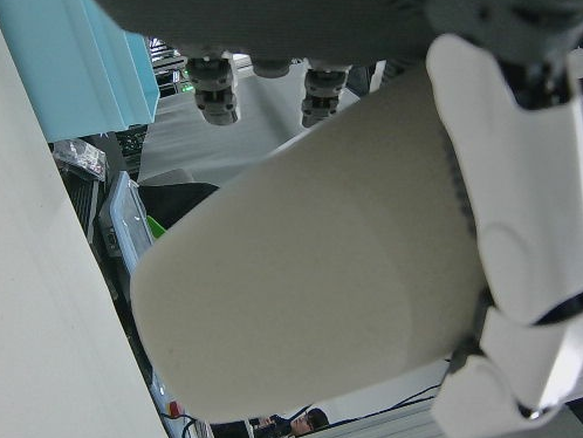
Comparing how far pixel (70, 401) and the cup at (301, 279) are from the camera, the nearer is the cup at (301, 279).
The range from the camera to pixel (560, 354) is 8.6 centimeters.
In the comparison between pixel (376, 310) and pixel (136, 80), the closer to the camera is pixel (376, 310).
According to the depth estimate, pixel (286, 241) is 11.4 centimeters from the camera.
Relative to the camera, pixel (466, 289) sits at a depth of 10.8 centimeters.
